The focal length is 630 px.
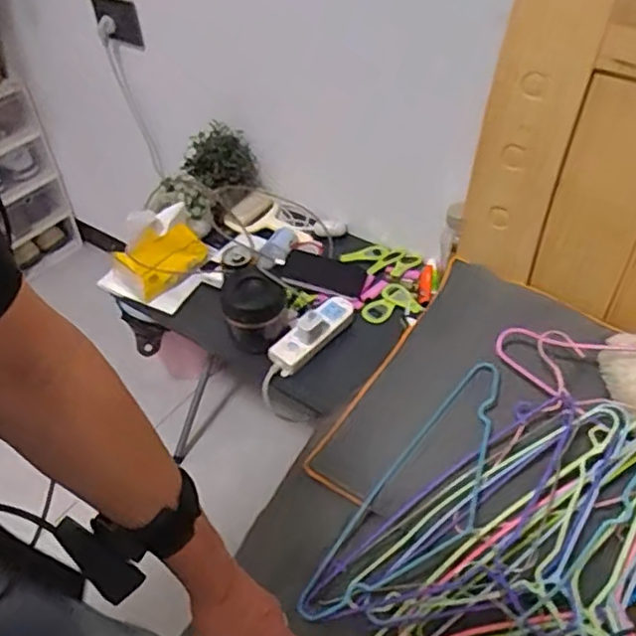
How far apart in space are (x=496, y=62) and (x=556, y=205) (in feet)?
0.721

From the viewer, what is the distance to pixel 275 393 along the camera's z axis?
3.325ft

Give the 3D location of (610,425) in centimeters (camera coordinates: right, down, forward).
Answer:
(34.4, 12.7, 74.2)

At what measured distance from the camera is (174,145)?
150.1 cm

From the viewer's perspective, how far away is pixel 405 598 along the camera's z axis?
70.8 centimetres

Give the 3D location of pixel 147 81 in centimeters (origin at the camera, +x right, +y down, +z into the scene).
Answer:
(-38.5, -53.2, 142.5)

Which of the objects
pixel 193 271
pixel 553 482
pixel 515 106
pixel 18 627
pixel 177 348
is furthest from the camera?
pixel 177 348

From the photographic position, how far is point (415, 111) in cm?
107.7

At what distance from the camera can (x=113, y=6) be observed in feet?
4.472

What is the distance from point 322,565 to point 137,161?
3.912 ft

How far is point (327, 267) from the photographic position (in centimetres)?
116.4

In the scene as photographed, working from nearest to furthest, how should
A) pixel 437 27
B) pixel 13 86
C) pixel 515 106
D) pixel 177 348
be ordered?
pixel 515 106, pixel 437 27, pixel 177 348, pixel 13 86

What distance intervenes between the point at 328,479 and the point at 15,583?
1.307 ft

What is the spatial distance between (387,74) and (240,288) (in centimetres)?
45.6

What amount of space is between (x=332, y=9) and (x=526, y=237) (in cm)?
55.2

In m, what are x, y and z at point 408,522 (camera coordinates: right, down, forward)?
(0.114, 0.256, 0.792)

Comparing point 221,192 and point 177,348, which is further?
point 177,348

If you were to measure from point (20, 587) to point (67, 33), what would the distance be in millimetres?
1345

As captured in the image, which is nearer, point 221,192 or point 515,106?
point 515,106

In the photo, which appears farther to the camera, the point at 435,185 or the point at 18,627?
the point at 435,185

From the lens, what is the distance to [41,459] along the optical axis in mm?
398

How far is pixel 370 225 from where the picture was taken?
1.227 meters

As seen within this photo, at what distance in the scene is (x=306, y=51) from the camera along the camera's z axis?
1.198 m
